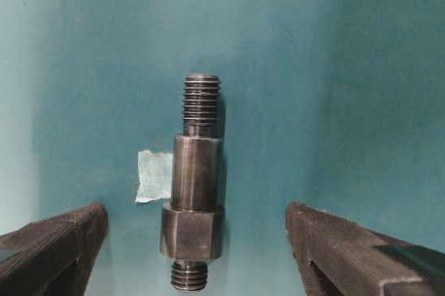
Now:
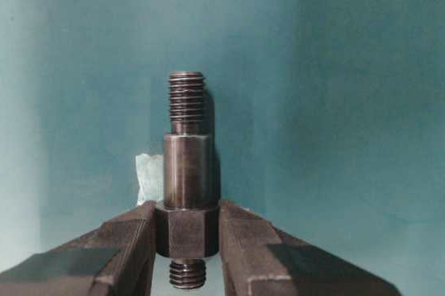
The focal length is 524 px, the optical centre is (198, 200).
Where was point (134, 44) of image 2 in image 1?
[146, 40]
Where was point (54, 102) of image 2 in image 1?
[59, 92]
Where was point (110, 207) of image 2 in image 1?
[107, 203]
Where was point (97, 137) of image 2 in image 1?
[100, 131]
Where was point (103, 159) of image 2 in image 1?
[105, 154]
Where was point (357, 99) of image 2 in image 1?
[362, 114]
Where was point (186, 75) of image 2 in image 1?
[203, 78]
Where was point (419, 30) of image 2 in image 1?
[428, 52]
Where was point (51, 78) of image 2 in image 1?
[58, 67]
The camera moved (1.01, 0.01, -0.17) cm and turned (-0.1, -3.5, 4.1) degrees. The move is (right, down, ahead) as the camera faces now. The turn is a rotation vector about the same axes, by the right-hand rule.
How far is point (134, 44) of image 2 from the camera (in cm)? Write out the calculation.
In image 1: (146, 40)
Lens distortion: small
With the camera's turn undone = (146, 40) rotated by (0.1, 3.5, -4.1) degrees = (167, 43)
Shift in x = 167 - 134 = 33 px
Pixels from centre = 167 - 198 = -31 px
Depth = (focal length × move right - pixels from centre × move ahead) / shift = (524 × 1.01 - (-31) × (-0.17)) / 33 = (529.24 - 5.27) / 33 = 523.97 / 33 = 15.9 cm
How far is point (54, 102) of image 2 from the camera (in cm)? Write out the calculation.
In image 1: (59, 92)
Lens distortion: small
With the camera's turn undone = (59, 92) rotated by (0.1, 3.5, -4.1) degrees = (85, 102)
Shift in x = 85 - 54 = 31 px
Pixels from centre = 85 - 198 = -113 px
Depth = (focal length × move right - pixels from centre × move ahead) / shift = (524 × 1.01 - (-113) × (-0.17)) / 31 = (529.24 - 19.21) / 31 = 510.03 / 31 = 16.5 cm
